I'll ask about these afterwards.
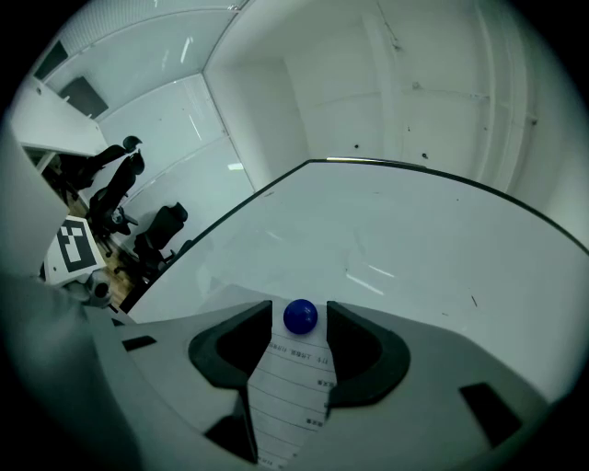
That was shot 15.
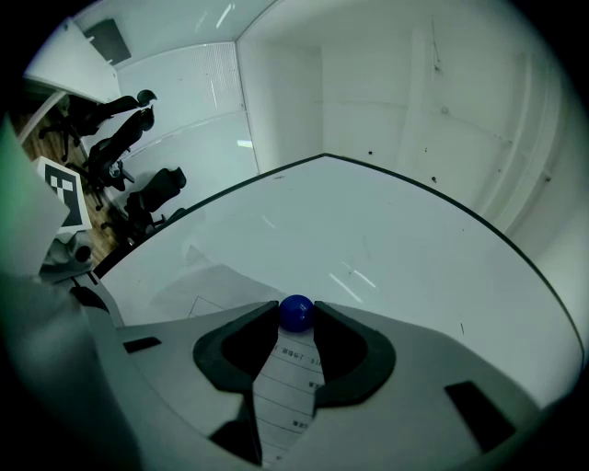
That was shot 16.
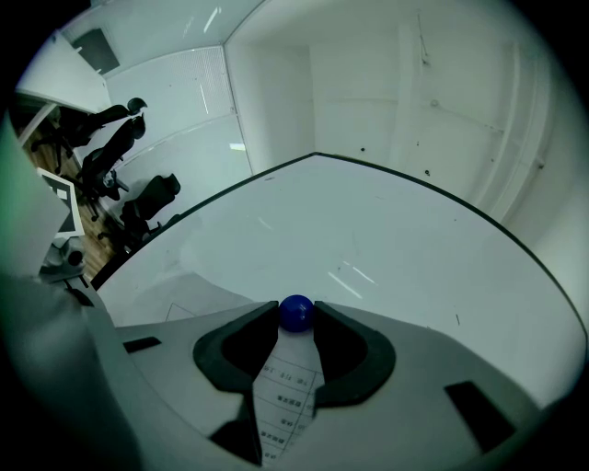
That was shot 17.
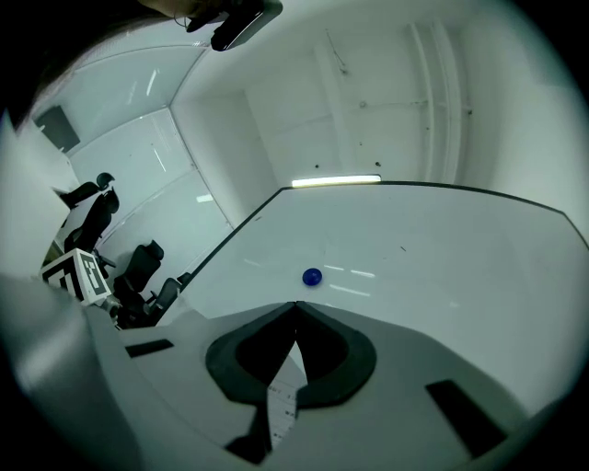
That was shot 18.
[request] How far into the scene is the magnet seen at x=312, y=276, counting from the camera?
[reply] roughly 0.20 metres
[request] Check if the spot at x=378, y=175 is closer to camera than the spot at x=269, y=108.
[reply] yes
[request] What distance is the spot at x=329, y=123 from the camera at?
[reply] roughly 1.89 metres
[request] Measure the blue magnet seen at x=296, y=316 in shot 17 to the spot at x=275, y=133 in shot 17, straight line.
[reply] roughly 2.93 metres
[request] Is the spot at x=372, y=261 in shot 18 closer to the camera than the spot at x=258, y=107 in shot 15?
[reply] yes
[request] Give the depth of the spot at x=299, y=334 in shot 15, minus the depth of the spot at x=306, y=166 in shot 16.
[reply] -0.24 metres
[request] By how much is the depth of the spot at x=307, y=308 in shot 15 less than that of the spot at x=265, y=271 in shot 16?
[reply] 0.03 metres
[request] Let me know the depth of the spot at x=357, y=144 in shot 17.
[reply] roughly 2.10 metres
